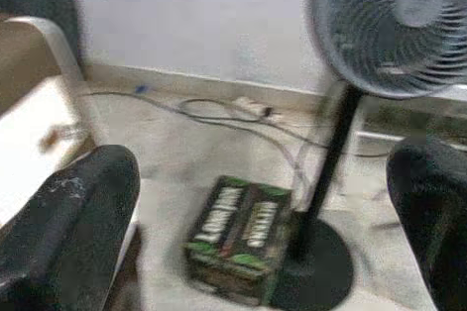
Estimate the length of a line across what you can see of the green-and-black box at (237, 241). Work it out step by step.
True size ~ 25.5 cm
Endpoints: (220, 295), (256, 184)
Apparent size = sqrt((256 - 220)**2 + (295 - 184)**2) = 117 px
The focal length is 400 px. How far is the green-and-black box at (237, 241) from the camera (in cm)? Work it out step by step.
Depth = focal length * true size / apparent size = 400 * 25.5 / 117 = 87.2 cm
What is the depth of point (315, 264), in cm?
95.1
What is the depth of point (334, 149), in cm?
76.1
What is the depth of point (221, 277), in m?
0.83
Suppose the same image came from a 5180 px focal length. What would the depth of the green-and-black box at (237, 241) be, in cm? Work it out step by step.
Depth = focal length * true size / apparent size = 5180 * 25.5 / 117 = 1129.0 cm
